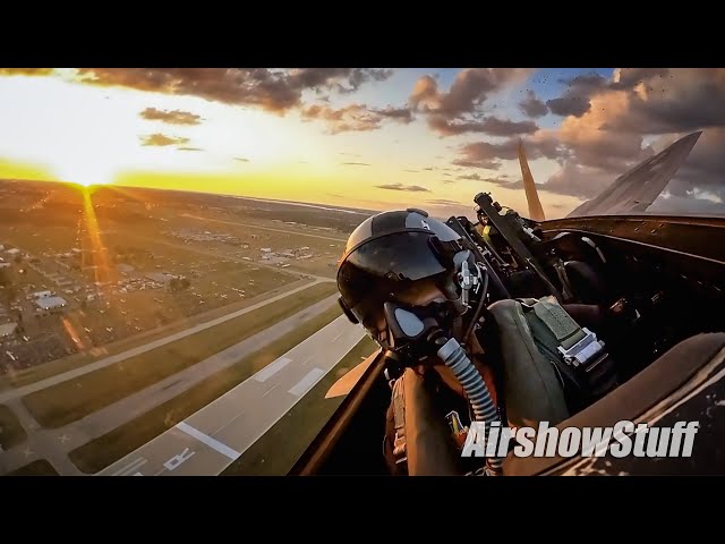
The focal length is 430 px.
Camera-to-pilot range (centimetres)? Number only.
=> 87.2
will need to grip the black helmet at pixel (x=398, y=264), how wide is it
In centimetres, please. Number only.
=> 28.6
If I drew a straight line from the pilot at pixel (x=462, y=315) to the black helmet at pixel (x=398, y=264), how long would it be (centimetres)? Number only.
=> 16.9
